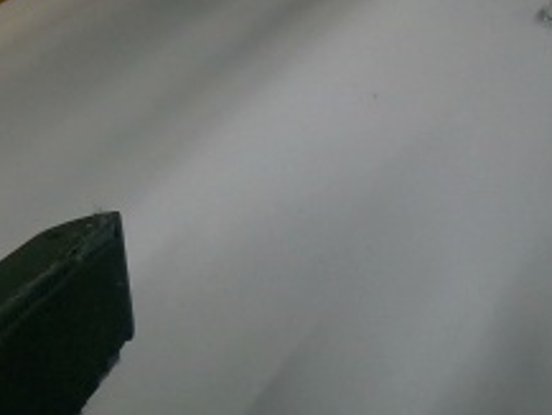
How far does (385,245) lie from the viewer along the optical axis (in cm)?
15.1

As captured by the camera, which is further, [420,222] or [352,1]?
[352,1]

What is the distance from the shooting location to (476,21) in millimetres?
202

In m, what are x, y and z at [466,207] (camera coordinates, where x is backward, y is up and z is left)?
(-0.156, 0.000, -0.056)

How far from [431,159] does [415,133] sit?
0.011 metres

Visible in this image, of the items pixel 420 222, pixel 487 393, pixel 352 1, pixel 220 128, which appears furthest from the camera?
pixel 352 1

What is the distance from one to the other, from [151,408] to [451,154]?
110 mm

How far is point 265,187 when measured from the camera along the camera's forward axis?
16.6 centimetres

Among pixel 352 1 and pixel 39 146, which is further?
pixel 352 1

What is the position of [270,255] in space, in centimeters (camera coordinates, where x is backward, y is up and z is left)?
(-15.3, -1.3, 0.1)

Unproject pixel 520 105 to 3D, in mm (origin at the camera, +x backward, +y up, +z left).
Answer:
(-176, 34, -82)

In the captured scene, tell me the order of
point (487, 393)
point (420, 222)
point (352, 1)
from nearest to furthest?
point (487, 393)
point (420, 222)
point (352, 1)

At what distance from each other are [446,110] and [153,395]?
0.122 meters

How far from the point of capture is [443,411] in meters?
0.125

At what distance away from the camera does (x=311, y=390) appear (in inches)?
5.16

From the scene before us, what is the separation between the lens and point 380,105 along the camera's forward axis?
0.181 m

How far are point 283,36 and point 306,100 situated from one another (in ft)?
0.113

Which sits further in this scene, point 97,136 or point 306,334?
point 97,136

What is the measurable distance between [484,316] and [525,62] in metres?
0.102

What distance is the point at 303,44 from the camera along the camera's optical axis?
7.94 inches

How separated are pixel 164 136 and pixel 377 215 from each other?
0.073 meters

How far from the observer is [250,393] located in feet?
0.435

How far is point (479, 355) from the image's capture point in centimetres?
13.1
